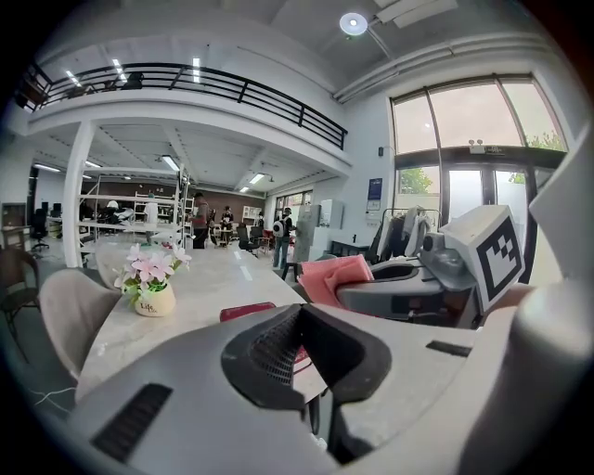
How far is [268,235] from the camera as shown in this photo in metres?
4.75

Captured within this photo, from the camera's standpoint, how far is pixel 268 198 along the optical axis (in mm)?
5070

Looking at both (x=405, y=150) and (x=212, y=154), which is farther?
(x=212, y=154)

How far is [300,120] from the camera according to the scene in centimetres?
250.2

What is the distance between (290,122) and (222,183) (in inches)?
153.07

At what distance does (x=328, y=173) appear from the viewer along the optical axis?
3592 mm

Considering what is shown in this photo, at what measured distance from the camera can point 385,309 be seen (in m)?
0.11

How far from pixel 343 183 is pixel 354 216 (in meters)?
0.93

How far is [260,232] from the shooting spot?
4578 millimetres

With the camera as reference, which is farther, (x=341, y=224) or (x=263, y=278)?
(x=341, y=224)

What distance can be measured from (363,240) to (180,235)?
3582 mm

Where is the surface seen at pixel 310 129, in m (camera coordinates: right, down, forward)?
(0.291, -2.367, 2.669)

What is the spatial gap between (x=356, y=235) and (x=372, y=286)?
3069mm

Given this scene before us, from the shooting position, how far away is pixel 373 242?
8.127ft

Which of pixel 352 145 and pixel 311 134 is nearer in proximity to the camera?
pixel 311 134

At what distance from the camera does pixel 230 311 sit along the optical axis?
13.16 inches

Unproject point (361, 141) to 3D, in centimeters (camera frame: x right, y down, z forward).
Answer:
(152.6, -225.2, 280.0)

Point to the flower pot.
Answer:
(155, 300)
